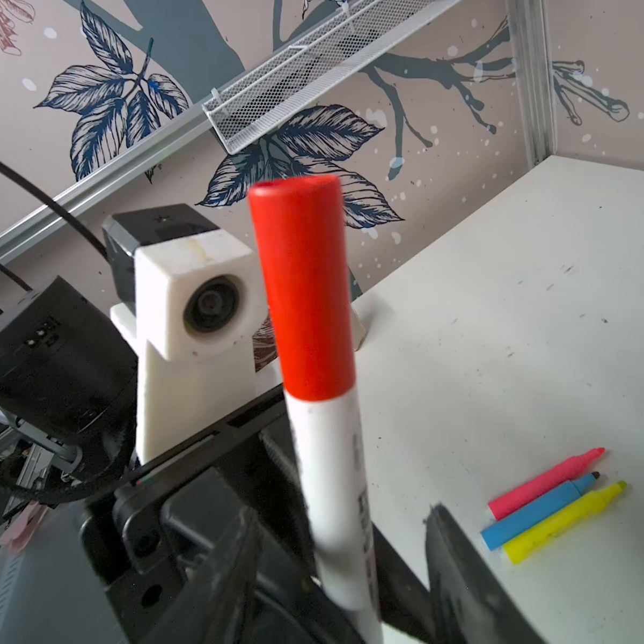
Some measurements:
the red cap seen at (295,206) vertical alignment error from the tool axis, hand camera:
Up 0.08 m
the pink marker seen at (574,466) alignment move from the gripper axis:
Right 0.22 m, then down 0.18 m
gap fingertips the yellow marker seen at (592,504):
0.32 m
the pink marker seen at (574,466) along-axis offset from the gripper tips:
0.18 m
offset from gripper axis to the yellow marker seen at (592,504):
Right 0.22 m, then down 0.19 m
